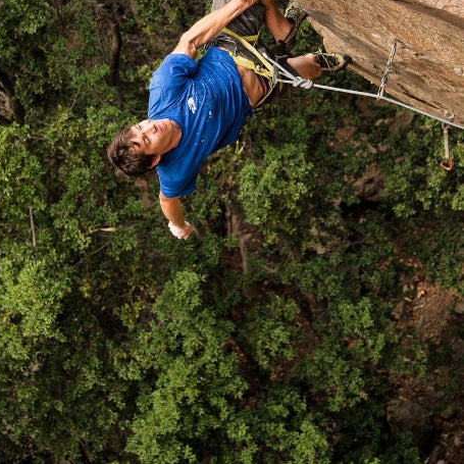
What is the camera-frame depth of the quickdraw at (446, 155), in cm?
596.5
